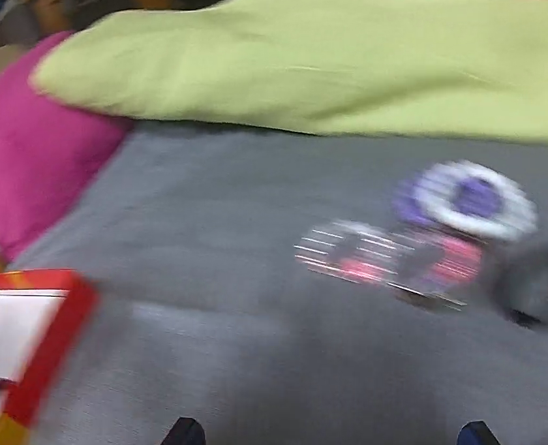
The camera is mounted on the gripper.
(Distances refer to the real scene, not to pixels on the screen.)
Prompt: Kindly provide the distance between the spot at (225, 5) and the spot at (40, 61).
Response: 31.6 cm.

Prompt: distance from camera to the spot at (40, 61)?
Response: 56.0 cm.

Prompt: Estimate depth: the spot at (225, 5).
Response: 57.7 cm.

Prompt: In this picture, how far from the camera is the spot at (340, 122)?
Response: 36.0 cm.

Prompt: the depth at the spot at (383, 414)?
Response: 14.9 cm.

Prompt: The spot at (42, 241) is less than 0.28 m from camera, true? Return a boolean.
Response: False

